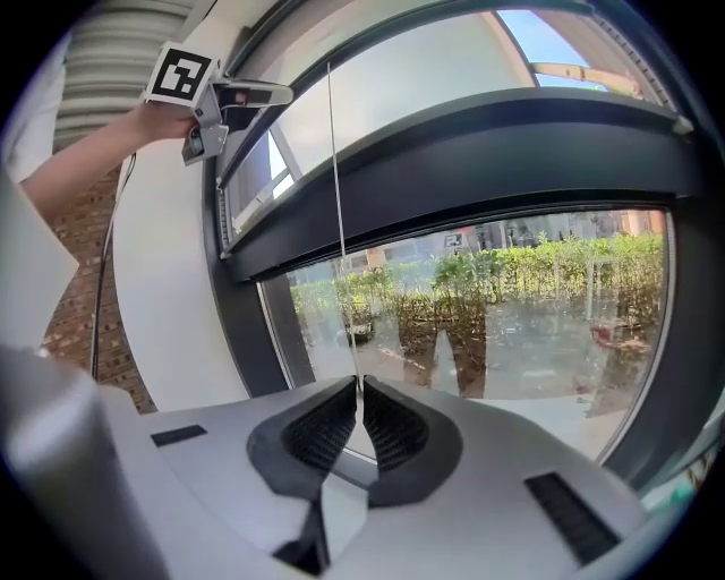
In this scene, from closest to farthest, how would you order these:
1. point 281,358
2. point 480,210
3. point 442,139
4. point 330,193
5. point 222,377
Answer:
point 442,139, point 480,210, point 330,193, point 222,377, point 281,358

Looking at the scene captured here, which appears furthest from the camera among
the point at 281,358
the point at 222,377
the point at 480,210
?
the point at 281,358

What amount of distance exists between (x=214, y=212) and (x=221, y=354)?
378 millimetres

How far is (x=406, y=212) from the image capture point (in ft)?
0.472

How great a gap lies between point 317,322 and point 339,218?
366 millimetres

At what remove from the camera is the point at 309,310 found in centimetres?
48.2

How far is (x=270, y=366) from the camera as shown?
0.455 m

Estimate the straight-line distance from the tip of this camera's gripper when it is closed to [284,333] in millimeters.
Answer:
456

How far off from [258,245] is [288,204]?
0.116 metres

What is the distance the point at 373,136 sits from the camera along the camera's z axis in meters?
0.124

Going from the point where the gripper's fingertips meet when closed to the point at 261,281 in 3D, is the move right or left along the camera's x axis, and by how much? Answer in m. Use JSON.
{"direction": "left", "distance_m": 0.271}

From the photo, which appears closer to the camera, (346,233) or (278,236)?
(346,233)

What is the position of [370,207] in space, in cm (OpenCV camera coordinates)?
(0.9, -8.2, 15.8)

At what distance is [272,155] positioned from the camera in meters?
0.497

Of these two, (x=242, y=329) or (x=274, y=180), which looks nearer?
(x=242, y=329)

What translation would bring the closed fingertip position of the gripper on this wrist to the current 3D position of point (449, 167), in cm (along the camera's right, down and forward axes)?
(7.9, -15.5, 0.8)

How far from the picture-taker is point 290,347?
0.501 metres

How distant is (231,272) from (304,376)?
0.386 metres

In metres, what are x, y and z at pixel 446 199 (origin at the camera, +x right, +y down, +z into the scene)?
(0.071, -0.076, 0.124)

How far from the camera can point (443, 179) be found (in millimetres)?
120

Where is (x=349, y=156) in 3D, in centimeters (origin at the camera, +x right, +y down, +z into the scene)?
(-1.2, -13.0, 14.0)

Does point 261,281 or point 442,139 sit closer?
point 442,139

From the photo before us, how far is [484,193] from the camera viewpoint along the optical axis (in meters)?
0.108

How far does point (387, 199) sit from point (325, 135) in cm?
54.4

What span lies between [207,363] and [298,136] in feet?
2.543

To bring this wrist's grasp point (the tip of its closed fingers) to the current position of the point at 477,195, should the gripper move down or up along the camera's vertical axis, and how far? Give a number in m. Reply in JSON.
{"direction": "up", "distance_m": 0.130}

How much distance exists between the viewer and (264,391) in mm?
430
